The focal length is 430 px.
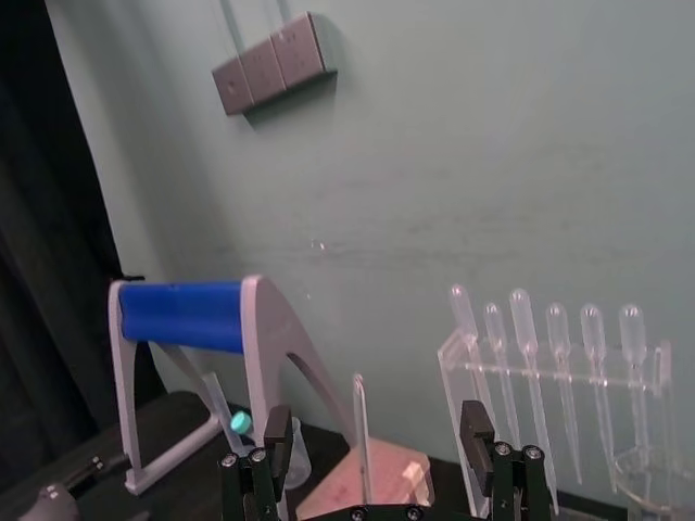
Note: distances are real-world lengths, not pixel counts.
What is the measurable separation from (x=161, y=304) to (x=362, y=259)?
0.40 meters

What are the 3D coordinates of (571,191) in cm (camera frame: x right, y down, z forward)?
(28.8, -9.9, 55.6)

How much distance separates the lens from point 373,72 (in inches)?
25.93

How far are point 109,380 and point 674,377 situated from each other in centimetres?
99.6

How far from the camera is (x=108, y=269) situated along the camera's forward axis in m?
1.12

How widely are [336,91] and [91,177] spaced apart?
0.76 metres

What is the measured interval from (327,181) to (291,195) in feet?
0.33

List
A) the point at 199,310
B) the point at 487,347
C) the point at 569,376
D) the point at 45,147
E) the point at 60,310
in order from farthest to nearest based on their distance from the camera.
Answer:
the point at 45,147 → the point at 60,310 → the point at 199,310 → the point at 487,347 → the point at 569,376

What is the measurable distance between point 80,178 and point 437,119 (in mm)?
932

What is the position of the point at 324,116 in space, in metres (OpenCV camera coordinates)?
(-0.048, -0.261, 0.740)

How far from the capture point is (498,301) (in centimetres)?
67.4

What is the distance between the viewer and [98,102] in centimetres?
115.2

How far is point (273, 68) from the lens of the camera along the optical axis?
717 mm

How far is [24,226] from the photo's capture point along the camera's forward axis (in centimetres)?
80.0

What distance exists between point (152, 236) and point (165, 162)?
0.889 feet

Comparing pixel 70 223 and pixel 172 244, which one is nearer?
pixel 70 223

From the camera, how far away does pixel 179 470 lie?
600 mm

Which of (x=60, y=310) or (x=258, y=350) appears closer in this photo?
(x=258, y=350)

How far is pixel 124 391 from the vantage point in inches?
22.01

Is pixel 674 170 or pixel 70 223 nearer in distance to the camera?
pixel 674 170

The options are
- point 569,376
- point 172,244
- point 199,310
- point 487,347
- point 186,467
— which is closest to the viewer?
point 569,376

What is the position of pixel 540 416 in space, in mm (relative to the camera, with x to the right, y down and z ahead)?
(155, 122, 349)

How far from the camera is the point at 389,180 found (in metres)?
0.71
